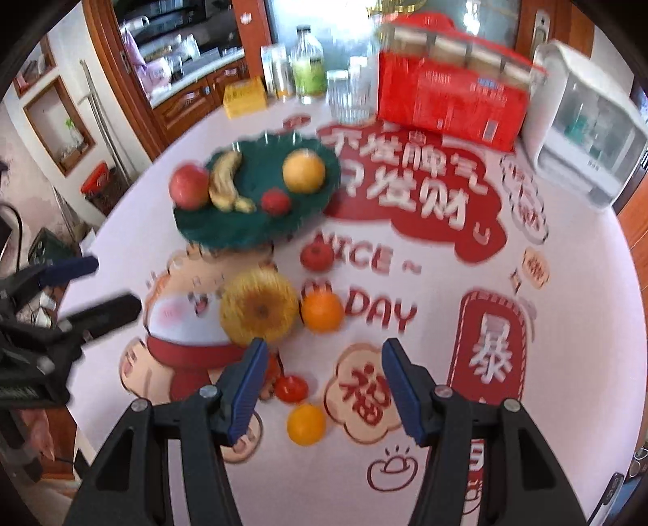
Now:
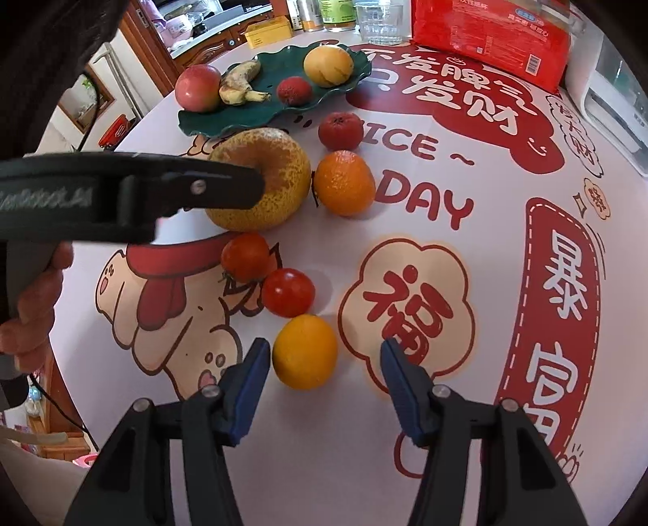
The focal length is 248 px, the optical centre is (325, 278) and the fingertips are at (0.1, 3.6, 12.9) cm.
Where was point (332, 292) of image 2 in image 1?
[318, 385]
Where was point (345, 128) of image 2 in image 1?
[320, 258]
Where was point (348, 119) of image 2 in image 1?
[322, 249]
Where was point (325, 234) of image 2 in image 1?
[311, 345]
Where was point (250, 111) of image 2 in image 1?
[239, 219]
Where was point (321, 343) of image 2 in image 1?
[315, 416]
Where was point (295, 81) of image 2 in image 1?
[277, 196]
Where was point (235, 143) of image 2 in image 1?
[245, 291]
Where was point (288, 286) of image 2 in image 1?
[292, 388]
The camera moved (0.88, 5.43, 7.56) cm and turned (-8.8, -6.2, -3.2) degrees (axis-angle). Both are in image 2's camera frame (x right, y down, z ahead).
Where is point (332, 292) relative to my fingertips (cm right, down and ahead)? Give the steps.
In image 1: (318, 385)
Lens distortion: too large to triangulate
Depth ≈ 14.4 cm
Right of the camera = (x - centre x) · depth / focal length = (332 - 325) · 14.4 / 248 = 0.4 cm
Down from the camera = (y - centre y) · depth / focal length = (292 - 278) · 14.4 / 248 = 0.8 cm
From the fingertips = (right, down, depth) - fingertips = (0.4, 0.8, 14.4) - (0.1, 3.6, 12.9) = (0.3, -2.8, 1.5) cm
Would the fingertips close on that exact spot? no
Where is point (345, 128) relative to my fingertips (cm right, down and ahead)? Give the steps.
In image 1: (320, 258)
Lens distortion: too large to triangulate
Depth ≈ 15.6 cm
Right of the camera ≈ 1.5 cm
Down from the camera ≈ -11.0 cm
From the fingertips = (right, down, depth) - fingertips = (1.5, -11.0, 15.6) - (0.1, 3.6, 12.9) = (1.4, -14.6, 2.7) cm
Would the fingertips close on that exact spot? no
